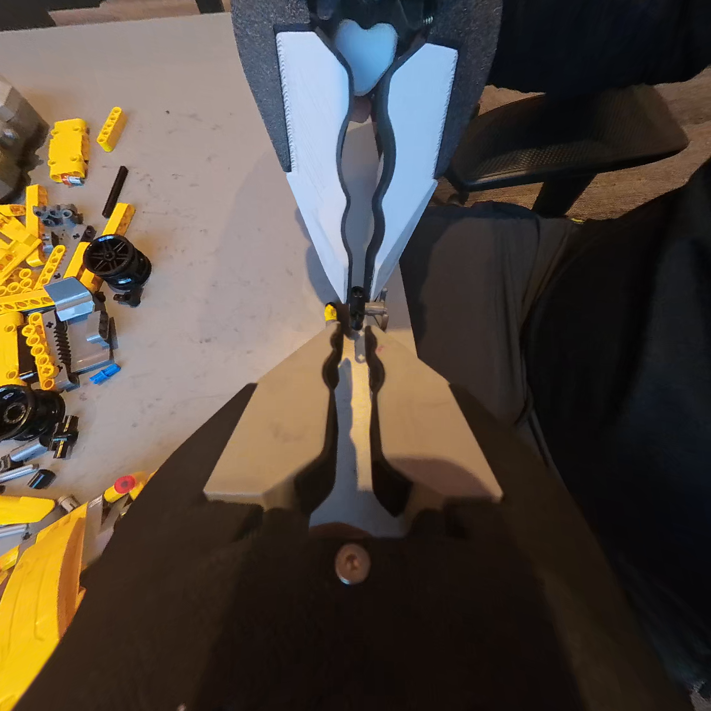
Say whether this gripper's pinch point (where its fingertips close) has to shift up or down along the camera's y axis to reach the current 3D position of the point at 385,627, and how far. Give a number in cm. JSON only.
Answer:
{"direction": "down", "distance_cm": 5.4}

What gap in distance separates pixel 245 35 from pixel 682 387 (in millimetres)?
258

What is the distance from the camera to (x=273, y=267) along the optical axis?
0.210 m

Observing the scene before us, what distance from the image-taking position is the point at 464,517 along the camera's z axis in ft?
0.198

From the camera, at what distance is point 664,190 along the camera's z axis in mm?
1035

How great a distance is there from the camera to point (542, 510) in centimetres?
6.1

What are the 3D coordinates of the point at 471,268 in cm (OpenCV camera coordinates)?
(11.7, -8.8, 30.1)

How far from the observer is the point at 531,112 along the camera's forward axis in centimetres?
29.3

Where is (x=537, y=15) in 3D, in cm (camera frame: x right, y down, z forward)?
(11.7, -21.8, 19.1)

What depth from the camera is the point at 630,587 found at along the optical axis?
22.6 centimetres

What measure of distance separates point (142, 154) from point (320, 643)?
0.331 metres

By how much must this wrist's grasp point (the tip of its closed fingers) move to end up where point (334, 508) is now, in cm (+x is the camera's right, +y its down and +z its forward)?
(-1.1, 10.0, 1.3)

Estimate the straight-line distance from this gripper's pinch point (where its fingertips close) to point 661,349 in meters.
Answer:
0.178

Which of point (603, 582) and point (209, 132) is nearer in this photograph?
point (603, 582)

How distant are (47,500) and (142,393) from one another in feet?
0.224

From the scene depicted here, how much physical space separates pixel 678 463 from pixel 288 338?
0.238m

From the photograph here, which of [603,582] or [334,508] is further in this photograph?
[334,508]

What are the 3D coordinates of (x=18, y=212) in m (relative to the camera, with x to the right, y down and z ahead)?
(-0.246, -0.105, 0.218)

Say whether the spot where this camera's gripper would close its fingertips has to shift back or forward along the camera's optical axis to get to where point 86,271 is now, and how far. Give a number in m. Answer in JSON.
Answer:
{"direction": "forward", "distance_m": 0.049}

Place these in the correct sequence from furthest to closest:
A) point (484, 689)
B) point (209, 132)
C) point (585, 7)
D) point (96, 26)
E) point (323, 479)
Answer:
point (96, 26), point (209, 132), point (585, 7), point (323, 479), point (484, 689)

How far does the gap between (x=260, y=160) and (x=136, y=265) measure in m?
0.125

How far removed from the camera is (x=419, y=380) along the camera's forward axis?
0.317 ft

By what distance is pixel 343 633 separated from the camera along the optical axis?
0.043 m

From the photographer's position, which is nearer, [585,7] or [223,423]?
[223,423]

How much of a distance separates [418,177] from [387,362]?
82mm

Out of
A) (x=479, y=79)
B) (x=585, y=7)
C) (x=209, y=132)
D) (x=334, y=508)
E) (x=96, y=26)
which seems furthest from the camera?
(x=96, y=26)

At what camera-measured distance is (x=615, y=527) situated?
21.5cm
